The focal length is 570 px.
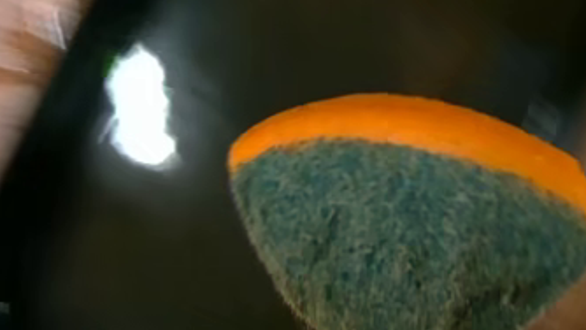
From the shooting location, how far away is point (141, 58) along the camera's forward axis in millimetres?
249

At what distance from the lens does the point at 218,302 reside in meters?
0.241

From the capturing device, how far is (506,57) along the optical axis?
23.6cm

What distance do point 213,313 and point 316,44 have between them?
0.119m

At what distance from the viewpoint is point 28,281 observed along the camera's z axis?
24.8cm

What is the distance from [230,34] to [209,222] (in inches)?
3.09

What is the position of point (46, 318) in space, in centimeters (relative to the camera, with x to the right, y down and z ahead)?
(-9.7, 6.2, 24.7)

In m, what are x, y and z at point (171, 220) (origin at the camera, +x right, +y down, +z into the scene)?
(-0.048, 0.023, 0.244)

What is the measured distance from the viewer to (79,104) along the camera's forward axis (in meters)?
0.250

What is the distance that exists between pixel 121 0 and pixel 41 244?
0.342ft

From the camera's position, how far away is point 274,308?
0.786 ft

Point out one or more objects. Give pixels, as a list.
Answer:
- green-and-orange sponge (414, 237)

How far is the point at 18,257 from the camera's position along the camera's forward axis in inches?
9.79

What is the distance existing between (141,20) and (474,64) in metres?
0.141

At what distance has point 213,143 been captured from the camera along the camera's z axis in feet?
0.802
